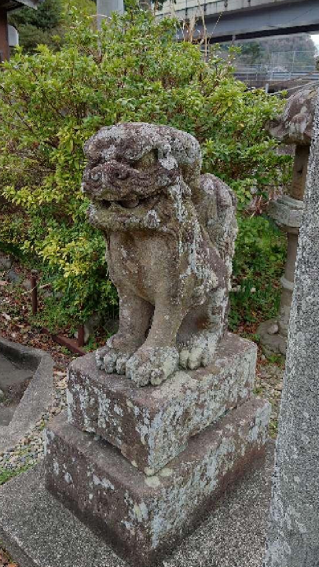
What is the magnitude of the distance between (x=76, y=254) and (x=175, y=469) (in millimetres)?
2464

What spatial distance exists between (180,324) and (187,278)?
30 cm

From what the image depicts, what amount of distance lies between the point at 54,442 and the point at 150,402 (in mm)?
676

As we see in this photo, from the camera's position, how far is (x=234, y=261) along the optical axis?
5.01m

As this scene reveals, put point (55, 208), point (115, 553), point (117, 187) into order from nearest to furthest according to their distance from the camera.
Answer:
point (117, 187)
point (115, 553)
point (55, 208)

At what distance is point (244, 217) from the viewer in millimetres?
5238

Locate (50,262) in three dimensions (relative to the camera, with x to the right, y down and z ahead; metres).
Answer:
(-1.01, -0.20, 4.42)

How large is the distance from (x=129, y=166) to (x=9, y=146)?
12.7 feet

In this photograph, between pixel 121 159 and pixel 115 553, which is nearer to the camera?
pixel 121 159

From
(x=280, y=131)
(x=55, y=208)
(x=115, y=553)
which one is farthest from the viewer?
(x=55, y=208)

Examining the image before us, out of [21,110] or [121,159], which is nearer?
[121,159]

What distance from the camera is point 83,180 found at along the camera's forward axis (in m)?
1.87

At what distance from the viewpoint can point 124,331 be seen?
2.35 m

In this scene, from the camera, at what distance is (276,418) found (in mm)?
3781

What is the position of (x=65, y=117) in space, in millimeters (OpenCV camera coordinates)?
(-912, -1613, 4617)

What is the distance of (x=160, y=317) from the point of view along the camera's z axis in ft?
7.23

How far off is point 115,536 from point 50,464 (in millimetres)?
524

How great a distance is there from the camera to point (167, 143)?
186 cm

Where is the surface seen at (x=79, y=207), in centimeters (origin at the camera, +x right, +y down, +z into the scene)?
(-76, -72, 452)

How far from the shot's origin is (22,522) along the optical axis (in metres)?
2.37

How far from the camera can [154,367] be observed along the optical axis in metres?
2.20

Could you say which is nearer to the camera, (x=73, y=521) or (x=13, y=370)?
(x=73, y=521)

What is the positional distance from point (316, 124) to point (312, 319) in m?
0.47
